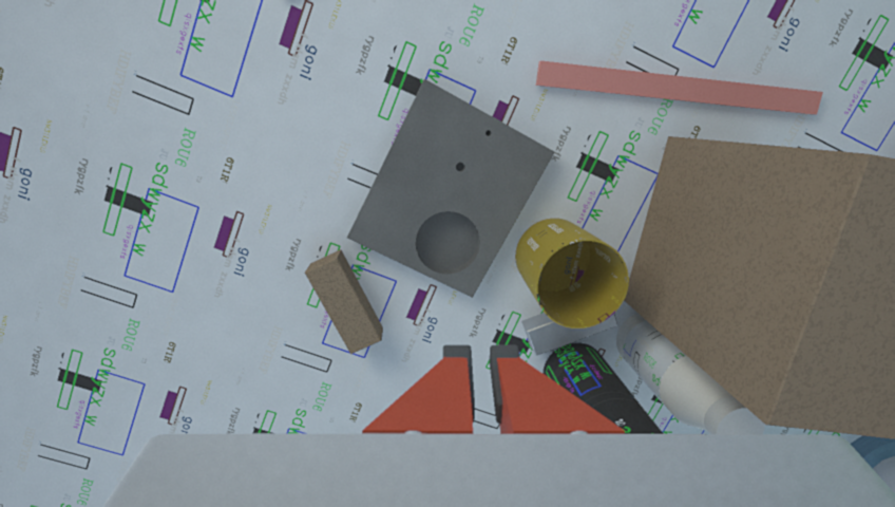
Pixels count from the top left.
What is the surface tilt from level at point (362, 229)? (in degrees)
0 degrees
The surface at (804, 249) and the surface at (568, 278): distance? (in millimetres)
175 mm
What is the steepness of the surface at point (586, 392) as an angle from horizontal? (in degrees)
90 degrees
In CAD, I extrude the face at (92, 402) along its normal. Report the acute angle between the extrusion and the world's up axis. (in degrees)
0 degrees
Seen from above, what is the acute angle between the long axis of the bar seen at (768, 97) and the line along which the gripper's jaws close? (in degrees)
5 degrees
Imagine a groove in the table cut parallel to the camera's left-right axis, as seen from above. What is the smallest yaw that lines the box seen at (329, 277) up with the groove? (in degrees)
66 degrees
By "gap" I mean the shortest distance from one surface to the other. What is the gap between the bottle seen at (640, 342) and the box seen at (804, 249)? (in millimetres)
6 mm
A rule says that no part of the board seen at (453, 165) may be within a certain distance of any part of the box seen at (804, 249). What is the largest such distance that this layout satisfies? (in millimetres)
86 mm
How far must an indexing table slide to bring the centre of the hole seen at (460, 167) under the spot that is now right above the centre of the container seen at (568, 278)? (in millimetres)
103 mm
